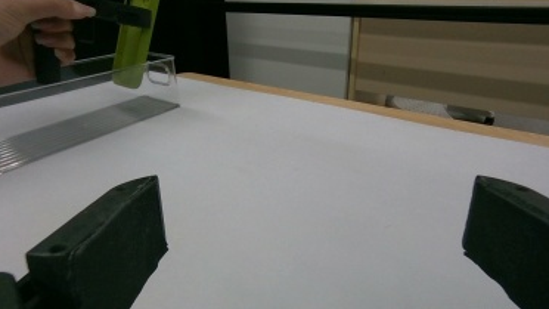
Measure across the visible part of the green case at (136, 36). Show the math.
Actual size ≈ 4.0 cm
Opposite edges: (119, 33), (149, 39)
Apparent size = √((149 - 119)² + (39 - 33)²) = 31 px
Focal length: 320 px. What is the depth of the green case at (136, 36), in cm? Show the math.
Distance = focal length · actual size / apparent size = 320 · 4.0 / 31 = 41.3 cm
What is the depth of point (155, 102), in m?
0.451
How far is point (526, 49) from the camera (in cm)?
113.5
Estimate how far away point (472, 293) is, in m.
0.190
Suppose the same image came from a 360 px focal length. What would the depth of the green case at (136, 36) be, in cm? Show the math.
Distance = focal length · actual size / apparent size = 360 · 4.0 / 31 = 46.5 cm
